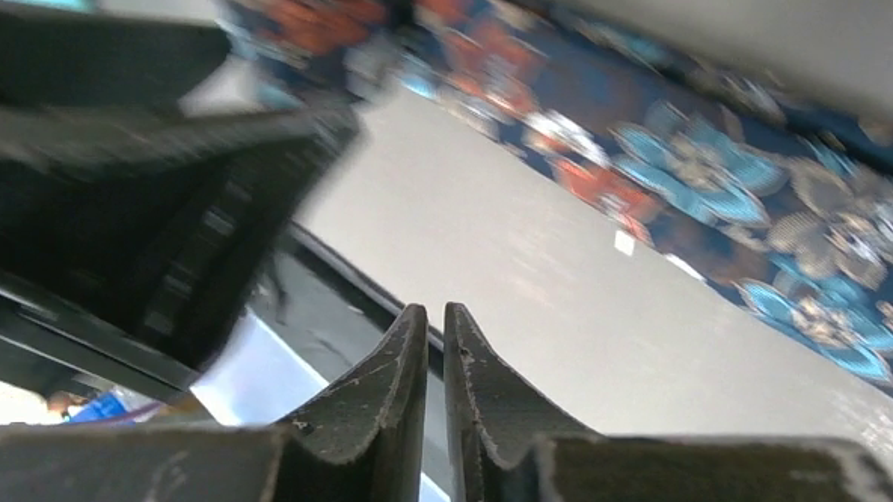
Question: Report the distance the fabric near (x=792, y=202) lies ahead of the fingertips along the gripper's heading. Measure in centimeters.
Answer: It's 1.3 centimeters.

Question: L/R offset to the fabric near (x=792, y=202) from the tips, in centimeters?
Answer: Something like 8.4 centimeters to the right.

